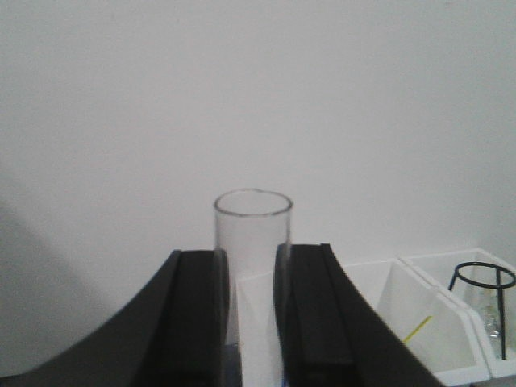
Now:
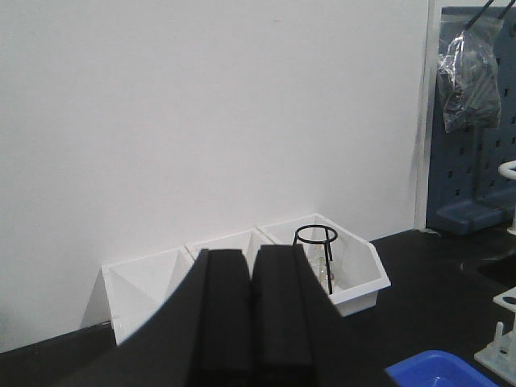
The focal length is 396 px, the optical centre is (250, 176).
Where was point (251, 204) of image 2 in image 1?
[395, 228]
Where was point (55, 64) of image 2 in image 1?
[194, 57]
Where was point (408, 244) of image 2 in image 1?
out of view
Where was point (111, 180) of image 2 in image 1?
[238, 185]
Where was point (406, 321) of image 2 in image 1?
out of view
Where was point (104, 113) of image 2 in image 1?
[237, 111]
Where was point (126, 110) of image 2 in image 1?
[260, 108]
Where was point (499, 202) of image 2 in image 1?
out of view
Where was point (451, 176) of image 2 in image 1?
out of view
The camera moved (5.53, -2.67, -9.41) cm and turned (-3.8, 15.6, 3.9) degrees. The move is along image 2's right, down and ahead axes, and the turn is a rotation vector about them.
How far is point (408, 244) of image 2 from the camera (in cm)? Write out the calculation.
In image 1: out of view, so can't triangulate
Depth ≈ 97.8 cm
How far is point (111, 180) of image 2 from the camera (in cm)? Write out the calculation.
In image 1: (238, 185)
Lens distortion: small
Corrected for the turn = (238, 185) rotated by (3.8, -15.6, -3.9) degrees = (126, 163)
Parallax in y = 163 − 180 = -17 px
Pixels from centre = 163 − 176 = -13 px
Depth = (focal length × move down − pixels from centre × move ahead) / parallax = (396 × (-2.67) − (-13) × (-9.41)) / (-17) = (-1057.32 − 122.33) / (-17) = -1179.65 / (-17) = 69.4 cm
